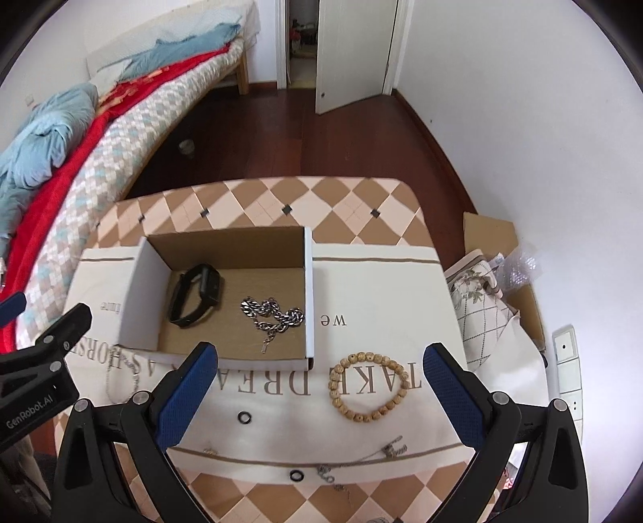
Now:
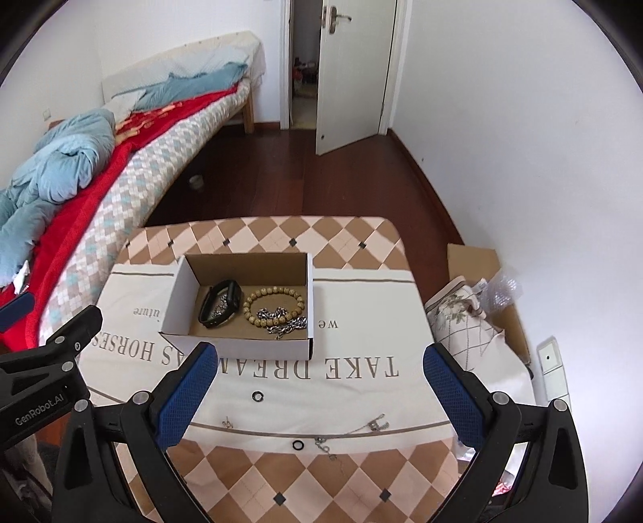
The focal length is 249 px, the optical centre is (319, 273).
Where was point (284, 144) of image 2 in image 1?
[281, 104]
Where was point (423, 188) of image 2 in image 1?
[431, 151]
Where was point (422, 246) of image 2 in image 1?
[432, 212]
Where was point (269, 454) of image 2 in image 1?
[262, 485]
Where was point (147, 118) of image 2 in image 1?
[132, 86]
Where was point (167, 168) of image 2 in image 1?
[148, 134]
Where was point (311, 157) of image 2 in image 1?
[310, 116]
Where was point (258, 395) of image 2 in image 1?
[245, 416]
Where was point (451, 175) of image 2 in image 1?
[463, 139]
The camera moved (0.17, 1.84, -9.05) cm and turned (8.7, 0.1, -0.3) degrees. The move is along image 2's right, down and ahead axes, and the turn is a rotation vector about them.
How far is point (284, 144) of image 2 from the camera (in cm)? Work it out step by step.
Same point in image 1: (281, 104)
Lens distortion: too large to triangulate
Estimated depth ≈ 170.3 cm
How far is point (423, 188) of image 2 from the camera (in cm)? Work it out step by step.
Same point in image 1: (431, 151)
Lens distortion: too large to triangulate
Estimated depth ≈ 140.6 cm
